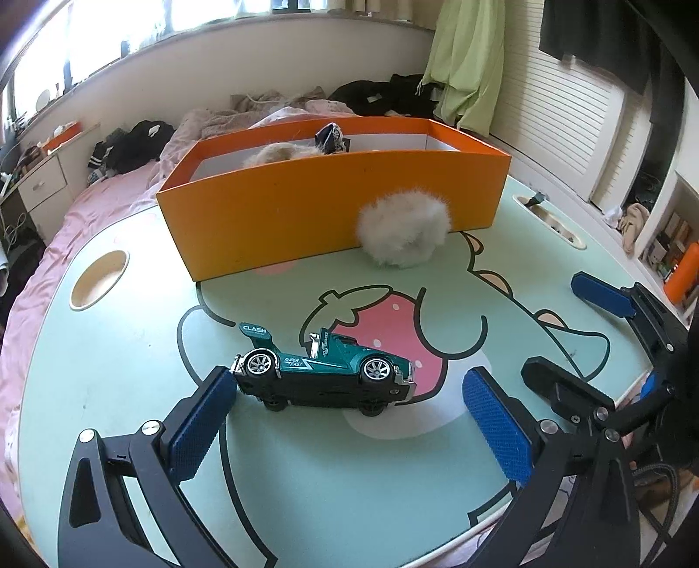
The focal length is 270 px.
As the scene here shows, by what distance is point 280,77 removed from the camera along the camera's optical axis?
35.52 inches

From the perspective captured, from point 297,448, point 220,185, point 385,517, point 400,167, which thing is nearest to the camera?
point 385,517

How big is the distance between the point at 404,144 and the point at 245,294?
221 millimetres

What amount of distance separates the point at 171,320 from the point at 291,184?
0.109 meters

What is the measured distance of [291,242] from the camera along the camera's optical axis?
0.163 meters

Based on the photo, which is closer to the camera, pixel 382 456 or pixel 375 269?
pixel 382 456

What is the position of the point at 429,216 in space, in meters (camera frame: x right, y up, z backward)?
(0.047, 0.045, -0.147)

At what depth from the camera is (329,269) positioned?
172 millimetres

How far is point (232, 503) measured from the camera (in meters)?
0.078

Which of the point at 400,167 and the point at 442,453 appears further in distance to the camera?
the point at 400,167

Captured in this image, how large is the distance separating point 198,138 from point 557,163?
130.2 cm

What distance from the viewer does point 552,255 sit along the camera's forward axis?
0.193 meters

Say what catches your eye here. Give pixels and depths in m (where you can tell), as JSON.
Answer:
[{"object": "mint cartoon table", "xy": [109, 372]}, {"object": "pink bed", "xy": [66, 227]}, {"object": "orange box", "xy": [306, 206], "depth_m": 0.145}, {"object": "teal toy car", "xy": [323, 376], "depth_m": 0.094}, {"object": "white fluffy ball", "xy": [404, 227], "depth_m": 0.149}]

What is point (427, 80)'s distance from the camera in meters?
0.808

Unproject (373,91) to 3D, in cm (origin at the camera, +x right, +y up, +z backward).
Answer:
(11.9, 95.7, -100.5)

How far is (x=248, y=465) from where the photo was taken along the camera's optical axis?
9.1 cm

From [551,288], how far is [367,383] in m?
0.171

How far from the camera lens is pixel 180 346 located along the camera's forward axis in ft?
0.422
